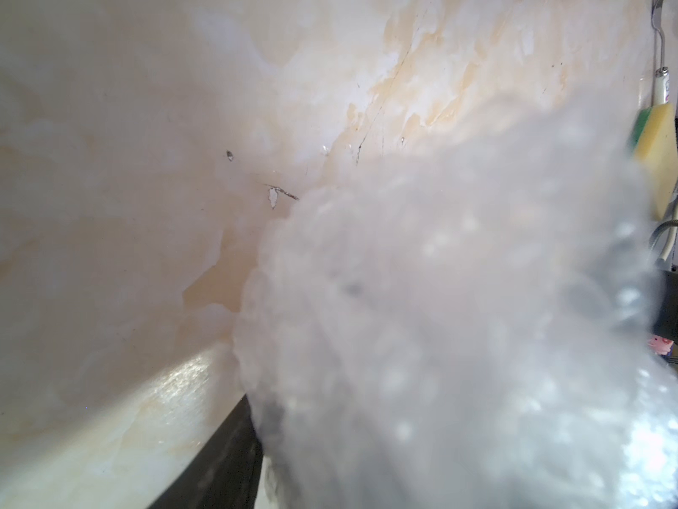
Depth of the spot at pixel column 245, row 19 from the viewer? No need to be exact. About 9 cm
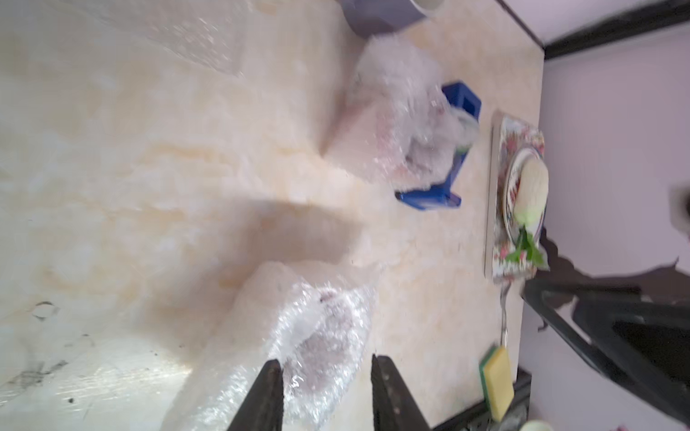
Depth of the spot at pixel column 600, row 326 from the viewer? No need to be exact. About 17 cm
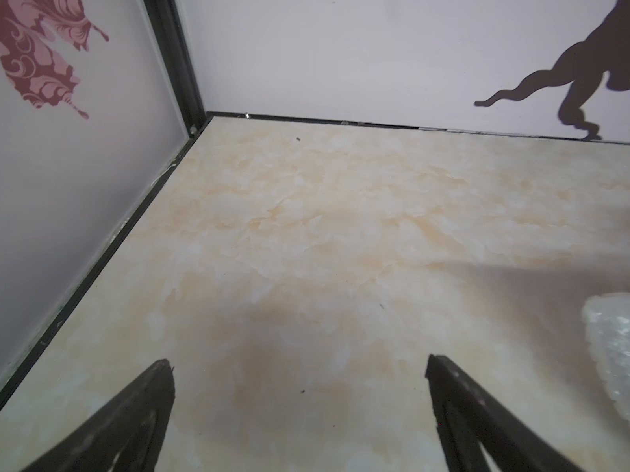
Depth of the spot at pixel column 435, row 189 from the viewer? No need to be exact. About 32 cm
